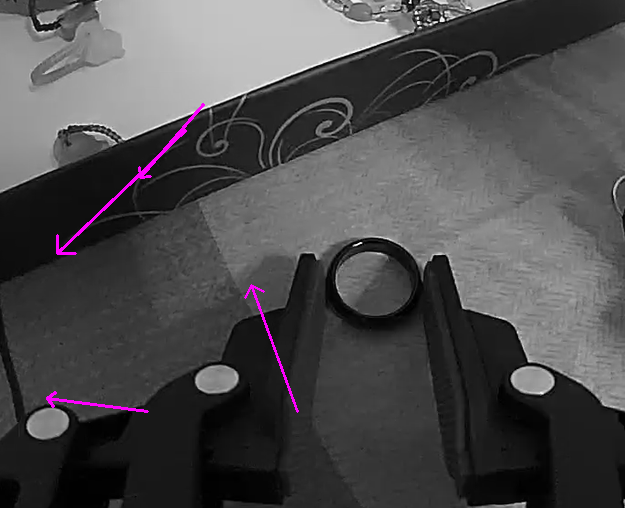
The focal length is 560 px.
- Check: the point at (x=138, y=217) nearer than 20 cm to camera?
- yep
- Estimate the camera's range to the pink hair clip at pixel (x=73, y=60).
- 16.9 cm
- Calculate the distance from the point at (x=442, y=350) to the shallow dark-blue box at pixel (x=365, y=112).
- 7.6 cm
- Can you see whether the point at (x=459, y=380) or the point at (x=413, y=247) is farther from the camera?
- the point at (x=413, y=247)
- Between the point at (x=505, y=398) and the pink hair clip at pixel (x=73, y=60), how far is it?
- 16.4 cm
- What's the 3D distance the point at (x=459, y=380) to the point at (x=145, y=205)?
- 8.9 cm
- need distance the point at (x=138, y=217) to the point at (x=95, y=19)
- 8.4 cm
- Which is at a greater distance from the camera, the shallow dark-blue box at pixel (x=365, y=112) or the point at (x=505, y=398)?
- the shallow dark-blue box at pixel (x=365, y=112)
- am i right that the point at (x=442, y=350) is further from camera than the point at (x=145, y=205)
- nope
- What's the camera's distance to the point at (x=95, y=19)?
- 17.4 cm
